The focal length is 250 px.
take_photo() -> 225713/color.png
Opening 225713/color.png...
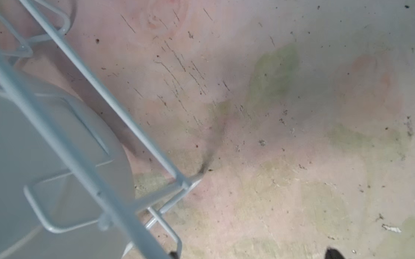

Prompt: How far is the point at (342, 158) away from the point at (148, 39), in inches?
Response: 6.3 in

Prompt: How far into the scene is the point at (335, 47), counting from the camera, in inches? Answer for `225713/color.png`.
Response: 6.0 in

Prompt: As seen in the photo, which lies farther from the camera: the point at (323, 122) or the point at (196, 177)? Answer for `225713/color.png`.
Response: The point at (196, 177)

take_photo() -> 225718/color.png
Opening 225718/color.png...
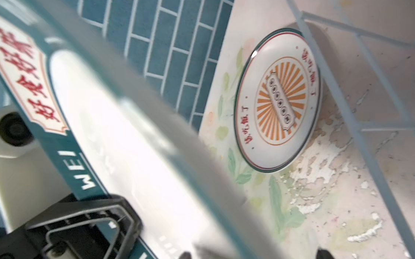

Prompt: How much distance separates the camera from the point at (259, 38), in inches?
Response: 15.9 in

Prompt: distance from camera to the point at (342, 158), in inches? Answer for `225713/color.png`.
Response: 6.1 in

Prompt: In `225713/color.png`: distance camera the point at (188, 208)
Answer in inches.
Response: 7.6 in

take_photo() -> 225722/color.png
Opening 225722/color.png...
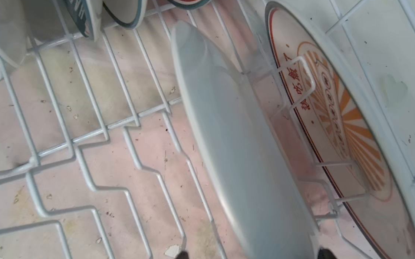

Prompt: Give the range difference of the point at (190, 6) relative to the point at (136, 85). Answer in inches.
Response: -1.7 in

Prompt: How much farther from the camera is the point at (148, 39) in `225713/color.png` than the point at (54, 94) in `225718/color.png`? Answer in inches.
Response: 3.2 in

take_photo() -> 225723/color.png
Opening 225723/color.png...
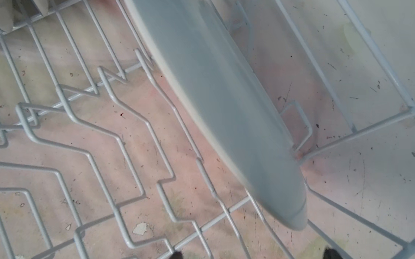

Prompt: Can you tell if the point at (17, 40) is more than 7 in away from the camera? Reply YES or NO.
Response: YES

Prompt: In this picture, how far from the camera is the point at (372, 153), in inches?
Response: 9.3 in

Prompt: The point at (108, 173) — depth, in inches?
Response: 9.8 in

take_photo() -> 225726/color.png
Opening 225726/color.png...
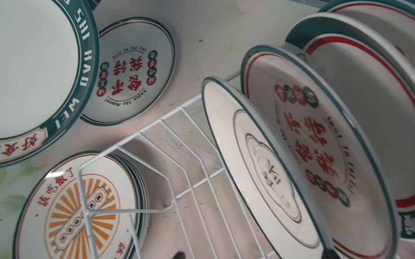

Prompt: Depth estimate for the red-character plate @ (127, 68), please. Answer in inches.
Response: 18.3 in

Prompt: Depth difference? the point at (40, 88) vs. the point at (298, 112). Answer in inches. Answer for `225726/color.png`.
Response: 3.0 in

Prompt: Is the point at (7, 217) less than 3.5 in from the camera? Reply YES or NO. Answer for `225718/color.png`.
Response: NO

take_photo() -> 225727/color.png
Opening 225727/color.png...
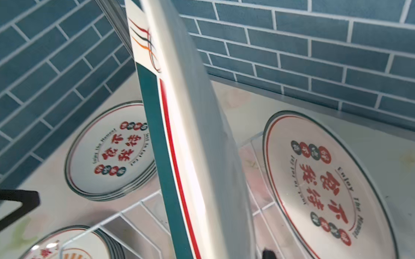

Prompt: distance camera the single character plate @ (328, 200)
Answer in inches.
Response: 10.5 in

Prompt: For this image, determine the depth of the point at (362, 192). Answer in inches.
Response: 8.1 in

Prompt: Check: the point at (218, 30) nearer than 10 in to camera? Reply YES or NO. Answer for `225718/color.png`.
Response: NO

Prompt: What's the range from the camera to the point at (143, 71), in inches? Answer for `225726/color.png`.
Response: 17.8 in

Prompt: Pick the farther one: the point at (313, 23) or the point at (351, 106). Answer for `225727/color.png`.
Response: The point at (351, 106)

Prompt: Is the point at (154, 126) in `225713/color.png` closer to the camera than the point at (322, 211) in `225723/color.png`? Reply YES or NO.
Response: YES

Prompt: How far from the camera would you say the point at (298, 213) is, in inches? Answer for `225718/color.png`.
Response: 11.2 in

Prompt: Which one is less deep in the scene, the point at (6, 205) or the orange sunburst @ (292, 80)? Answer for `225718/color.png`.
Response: The point at (6, 205)

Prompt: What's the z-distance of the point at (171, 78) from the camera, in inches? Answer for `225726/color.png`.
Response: 17.4 in

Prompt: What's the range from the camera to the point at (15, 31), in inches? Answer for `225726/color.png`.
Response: 11.6 in

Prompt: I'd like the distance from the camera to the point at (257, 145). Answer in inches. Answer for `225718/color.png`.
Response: 14.0 in

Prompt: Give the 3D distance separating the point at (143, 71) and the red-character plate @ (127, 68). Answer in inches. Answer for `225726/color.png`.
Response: 1.3 in

